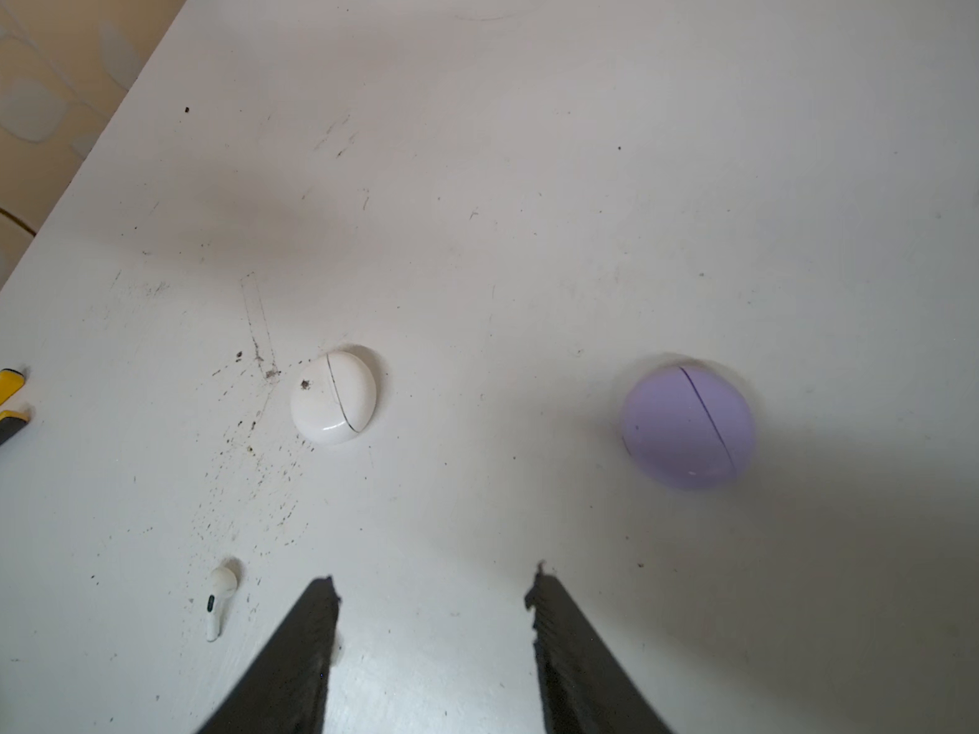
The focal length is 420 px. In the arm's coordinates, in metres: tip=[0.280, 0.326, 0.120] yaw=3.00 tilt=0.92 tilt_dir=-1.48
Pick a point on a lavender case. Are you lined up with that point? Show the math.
Lavender case: at (685, 427)
Spot straight below the gripper: (497, 580)
Gap right in the image ≈ 0.084 m
Gap up in the image ≈ 0.054 m
Image right, in the arm's axes = (cos(yaw), sin(yaw)) = (cos(3.00), sin(3.00)) = (-0.990, 0.141)
Image up, in the arm's axes = (-sin(yaw), cos(yaw)) = (-0.141, -0.990)
Move = gap right * image right + gap up * image up = 0.084 * (-0.990, 0.141) + 0.054 * (-0.141, -0.990) = (-0.091, -0.042) m
Goal = tip + move = (0.280, 0.326) + (-0.091, -0.042) = (0.189, 0.284) m
Length of the move = sqrt((-0.091)^2 + (-0.042)^2) = 0.100 m
Lined up (within 0.02 m)? 0.100 >= 0.02, so no
